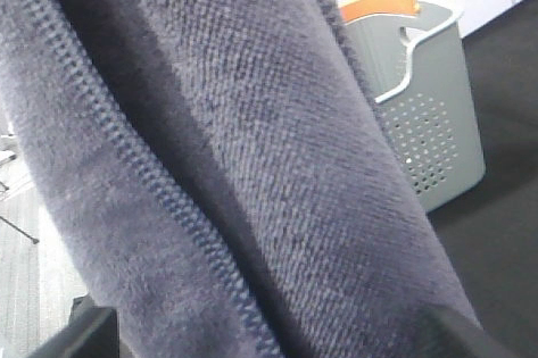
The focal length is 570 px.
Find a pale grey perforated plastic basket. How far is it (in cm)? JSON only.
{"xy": [410, 53], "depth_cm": 52.4}
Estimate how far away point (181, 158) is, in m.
0.13
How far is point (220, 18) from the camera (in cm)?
11.4
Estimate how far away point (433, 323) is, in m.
0.11
